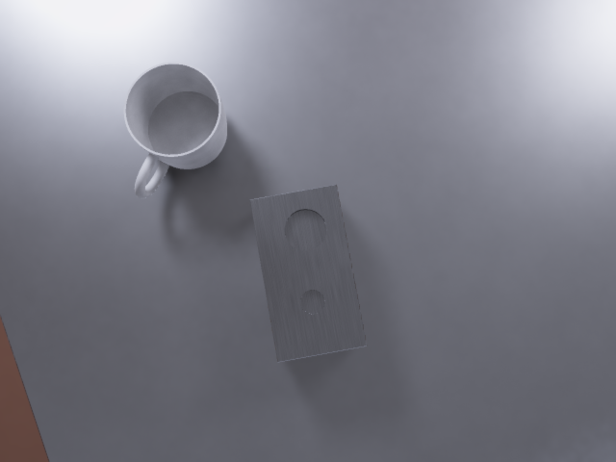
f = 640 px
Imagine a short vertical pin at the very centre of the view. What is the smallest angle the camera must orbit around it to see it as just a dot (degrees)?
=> 7
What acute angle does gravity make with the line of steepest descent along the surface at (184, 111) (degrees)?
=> 90
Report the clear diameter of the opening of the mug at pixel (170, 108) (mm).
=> 88
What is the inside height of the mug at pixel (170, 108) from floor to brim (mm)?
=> 69
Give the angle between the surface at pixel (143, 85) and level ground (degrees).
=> 89
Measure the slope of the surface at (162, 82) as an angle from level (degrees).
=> 87
